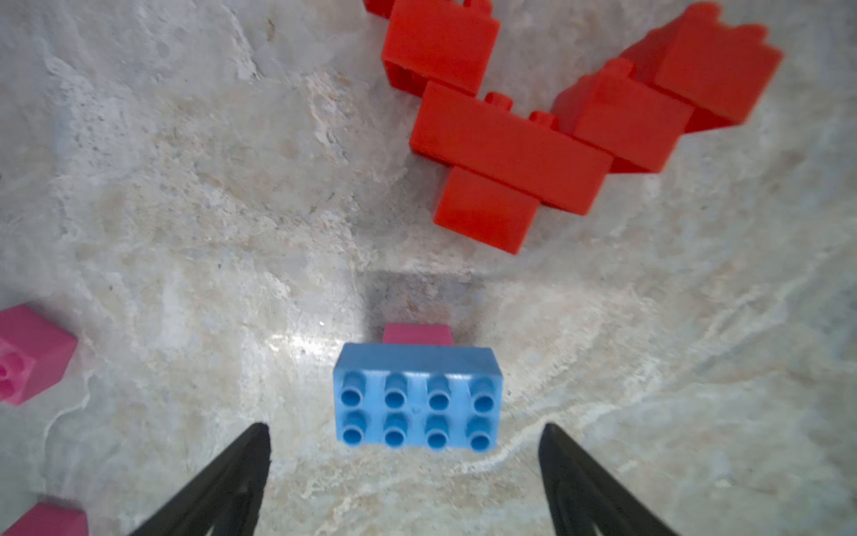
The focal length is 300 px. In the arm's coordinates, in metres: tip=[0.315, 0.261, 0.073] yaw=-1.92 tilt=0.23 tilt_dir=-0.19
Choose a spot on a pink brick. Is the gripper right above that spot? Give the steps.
Pink brick: at (418, 334)
Where the gripper would land: (415, 399)
Error right in the picture ≈ 0.000 m
Error up in the picture ≈ 0.011 m
Picture right, in the arm's axes = (cos(yaw), sin(yaw)) = (cos(-1.92), sin(-1.92)) = (-0.342, -0.940)
Picture up, in the arm's axes = (-sin(yaw), cos(yaw)) = (0.940, -0.342)
Move = error right * picture right + error up * picture up = 0.000 * (-0.342, -0.940) + 0.011 * (0.940, -0.342) = (0.010, -0.004) m
New position = tip + move = (0.315, 0.261) + (0.010, -0.004) = (0.325, 0.257) m
Distance to move = sqrt(0.010^2 + (-0.004)^2) = 0.011 m
Lined up (within 0.02 m)? 0.011 < 0.02, so yes
